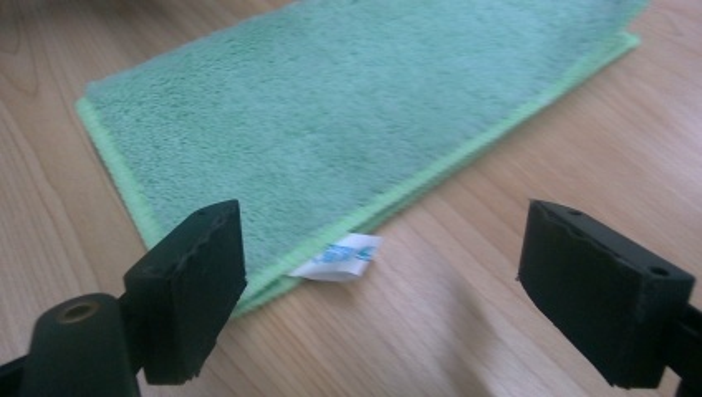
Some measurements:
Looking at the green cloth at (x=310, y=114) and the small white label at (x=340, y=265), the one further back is the green cloth.
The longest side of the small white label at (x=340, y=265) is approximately 2.8cm.
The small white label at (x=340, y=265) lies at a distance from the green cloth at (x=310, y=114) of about 7.6cm.
